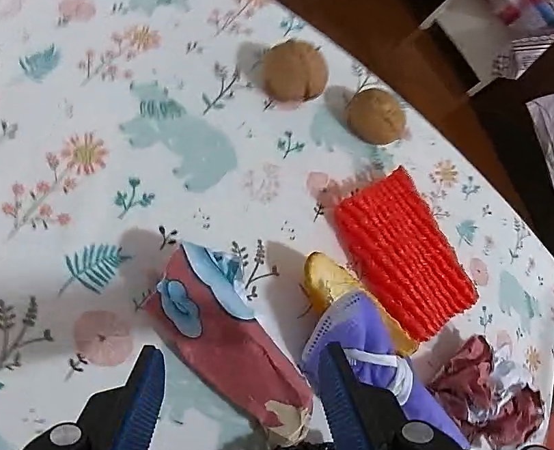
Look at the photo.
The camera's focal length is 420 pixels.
Which object has the greater depth, the spot at column 547, row 338 or the spot at column 533, row 143?

spot at column 533, row 143

is the spot at column 412, row 91 behind the spot at column 451, row 266 depth-wise

yes

Say which is nearer to the lens: the spot at column 10, row 107 or the spot at column 319, row 151.

spot at column 10, row 107

Let me know the depth of the spot at column 345, row 252. In centimeters, please.

21.9

need distance the spot at column 319, row 151 to the spot at column 345, row 252
In centimeters, please.

6.0

distance the spot at column 412, row 91 and the spot at column 451, row 266
In centimeters, please.

124.4

